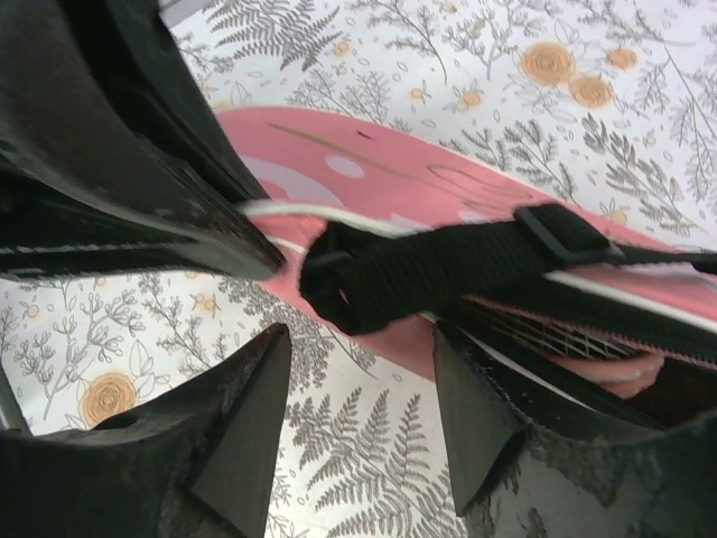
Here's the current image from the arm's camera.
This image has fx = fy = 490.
the strap at (421,269) fingertip range:
41 millimeters
L/R of the racket at (567,342) w.r.t. gripper:
Right
